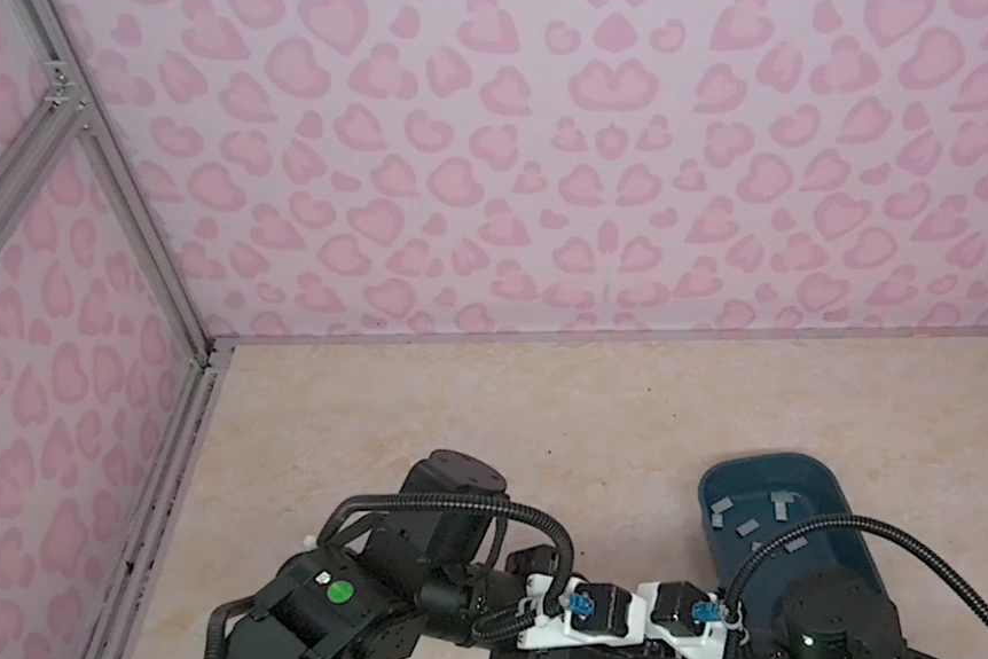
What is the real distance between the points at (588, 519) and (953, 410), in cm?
51.6
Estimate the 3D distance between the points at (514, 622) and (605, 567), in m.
0.41
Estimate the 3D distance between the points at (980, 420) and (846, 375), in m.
0.18
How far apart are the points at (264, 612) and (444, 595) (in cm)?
12.4
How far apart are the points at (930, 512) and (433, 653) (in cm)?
61.3
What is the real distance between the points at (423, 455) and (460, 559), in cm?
54.5
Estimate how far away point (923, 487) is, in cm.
107.4
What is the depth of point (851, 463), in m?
1.10
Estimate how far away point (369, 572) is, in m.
0.54
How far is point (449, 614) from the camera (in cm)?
58.6
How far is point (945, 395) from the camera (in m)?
1.18
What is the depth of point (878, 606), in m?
0.55
